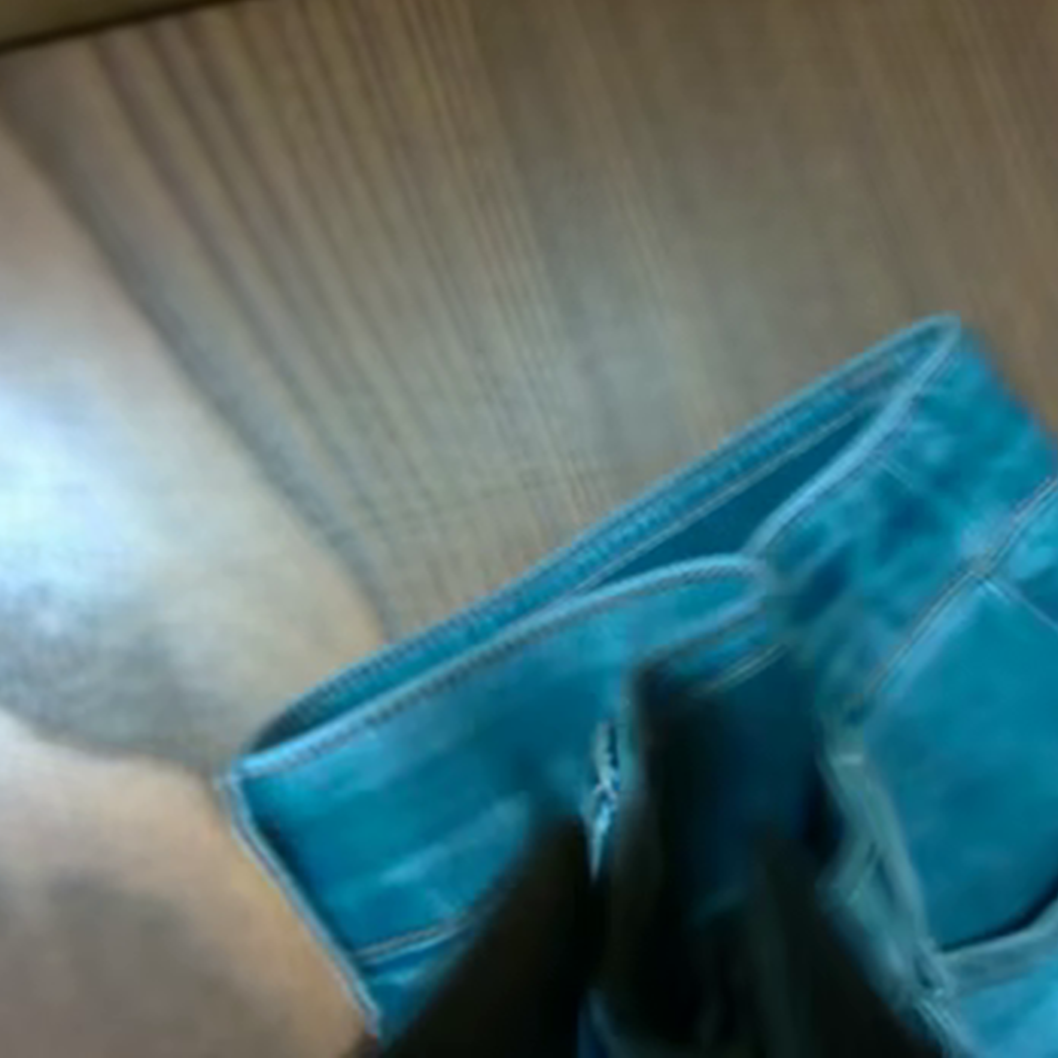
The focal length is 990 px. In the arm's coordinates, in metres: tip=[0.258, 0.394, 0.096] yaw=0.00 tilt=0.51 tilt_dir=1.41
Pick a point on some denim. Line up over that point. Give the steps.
Denim: pixel (956, 694)
Spot straight below the gripper: (622, 713)
Offset right in the image ≈ 0.069 m
Offset up in the image ≈ 0.001 m
Image right, in the arm's axes = (cos(yaw), sin(yaw)) = (cos(0.00), sin(0.00)) = (1.000, 0.000)
Image up, in the arm's axes = (-sin(yaw), cos(yaw)) = (0.000, 1.000)
Move = offset right × image right + offset up × image up = 0.069 × (1.000, 0.000) + 0.001 × (0.000, 1.000) = (0.069, 0.001) m
New position = tip + move = (0.258, 0.394) + (0.069, 0.001) = (0.327, 0.395) m
Distance to move = √(0.069² + 0.001²) = 0.069 m
Already lined up (within 0.02 m)? 0.069 ≥ 0.02, so no
